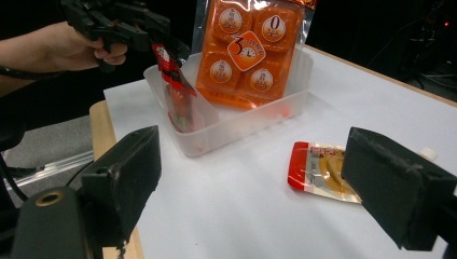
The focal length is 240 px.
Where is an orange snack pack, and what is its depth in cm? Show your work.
Position in the image: (252, 27)
Edge pixels: (203, 42), (291, 58)
Size in pixels = √((291 − 203)² + (58 − 42)²) = 89 px
Actual size ≈ 14.5 cm
Distance = focal length × actual size / size in pixels = 240 × 14.5 / 89 = 39.1 cm
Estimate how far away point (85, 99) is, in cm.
141.5
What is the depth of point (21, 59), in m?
0.33
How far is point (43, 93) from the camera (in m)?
1.30
